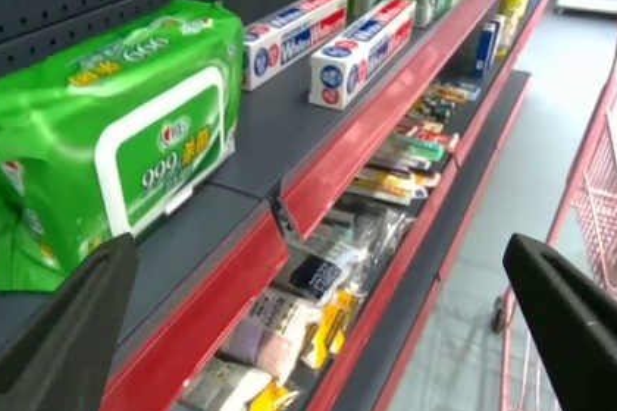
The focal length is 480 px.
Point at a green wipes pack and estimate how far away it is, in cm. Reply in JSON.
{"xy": [84, 141], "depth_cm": 23.7}
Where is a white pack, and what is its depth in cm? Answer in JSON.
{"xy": [348, 62], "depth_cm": 41.5}
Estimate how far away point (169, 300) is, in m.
0.271
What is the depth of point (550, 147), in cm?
209.8
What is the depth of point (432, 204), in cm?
103.2
